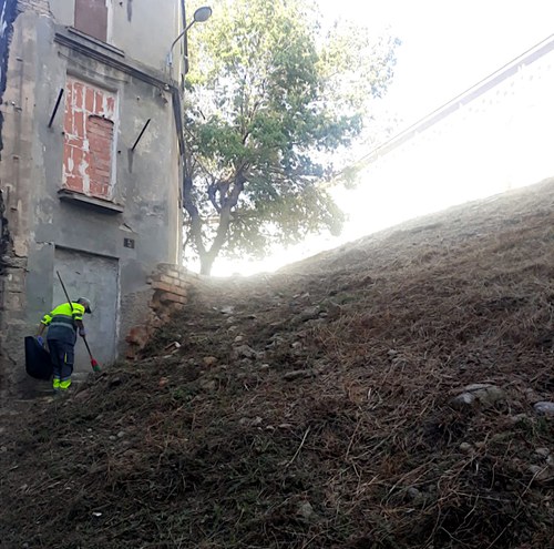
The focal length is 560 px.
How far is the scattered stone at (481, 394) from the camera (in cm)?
372.3
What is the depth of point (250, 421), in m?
4.406
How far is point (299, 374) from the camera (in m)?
5.199
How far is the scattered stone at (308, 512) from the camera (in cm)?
321.5
